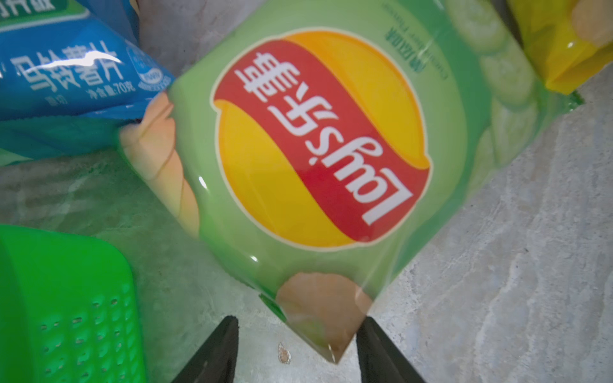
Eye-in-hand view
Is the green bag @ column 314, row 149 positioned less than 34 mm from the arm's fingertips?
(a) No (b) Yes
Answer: a
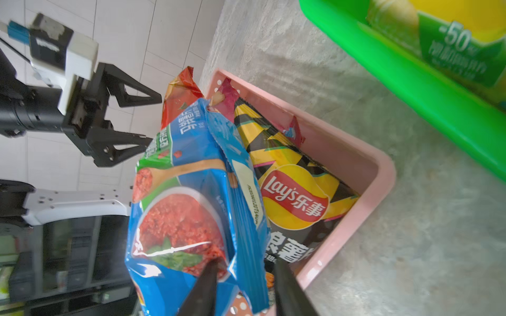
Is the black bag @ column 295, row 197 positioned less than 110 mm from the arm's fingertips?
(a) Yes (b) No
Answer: a
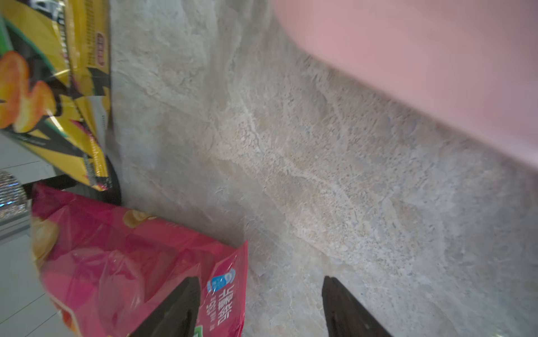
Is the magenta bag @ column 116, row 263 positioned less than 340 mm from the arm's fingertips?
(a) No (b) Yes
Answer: b
